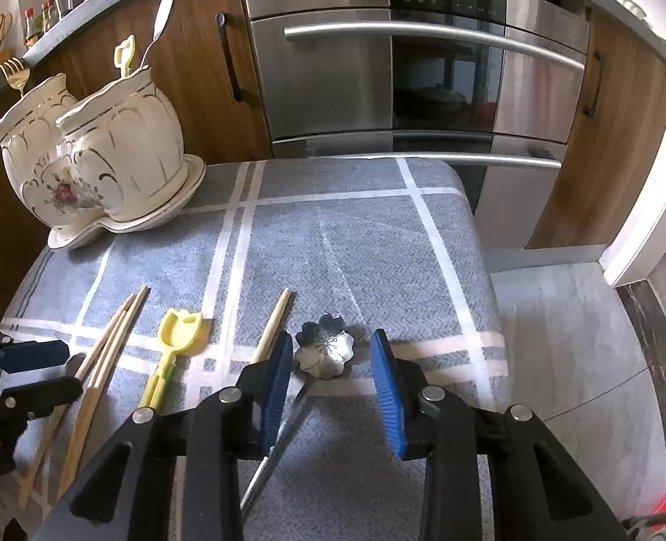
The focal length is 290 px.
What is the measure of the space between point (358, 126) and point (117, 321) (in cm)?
43.3

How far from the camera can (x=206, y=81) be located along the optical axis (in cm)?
35.6

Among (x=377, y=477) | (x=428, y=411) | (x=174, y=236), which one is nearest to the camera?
(x=428, y=411)

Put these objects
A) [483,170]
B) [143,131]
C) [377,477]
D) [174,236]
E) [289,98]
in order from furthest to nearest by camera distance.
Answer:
[483,170]
[289,98]
[174,236]
[143,131]
[377,477]

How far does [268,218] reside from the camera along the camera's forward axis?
0.193 m

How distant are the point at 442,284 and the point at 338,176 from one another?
0.118m

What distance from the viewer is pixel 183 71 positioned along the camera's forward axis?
335mm

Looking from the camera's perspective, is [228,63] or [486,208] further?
[486,208]

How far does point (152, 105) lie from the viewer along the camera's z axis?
14.4 cm

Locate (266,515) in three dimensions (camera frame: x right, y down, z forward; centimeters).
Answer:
(-2.6, 9.6, 8.3)

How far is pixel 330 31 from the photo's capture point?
285mm

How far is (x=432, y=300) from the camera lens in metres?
0.141

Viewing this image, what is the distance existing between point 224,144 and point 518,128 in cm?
53.4

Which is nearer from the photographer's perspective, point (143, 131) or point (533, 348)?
point (143, 131)

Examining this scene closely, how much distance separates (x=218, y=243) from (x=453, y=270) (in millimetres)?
146

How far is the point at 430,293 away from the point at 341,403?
70mm

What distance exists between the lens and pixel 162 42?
28.7 centimetres

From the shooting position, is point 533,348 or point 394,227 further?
point 533,348

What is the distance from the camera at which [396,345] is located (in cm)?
12.8

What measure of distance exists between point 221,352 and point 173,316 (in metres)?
0.038

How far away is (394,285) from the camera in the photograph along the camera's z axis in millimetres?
149

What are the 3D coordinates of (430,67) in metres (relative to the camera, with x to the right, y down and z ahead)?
(0.151, -0.310, 0.353)

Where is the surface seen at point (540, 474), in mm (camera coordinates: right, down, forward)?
(54, 53, 47)
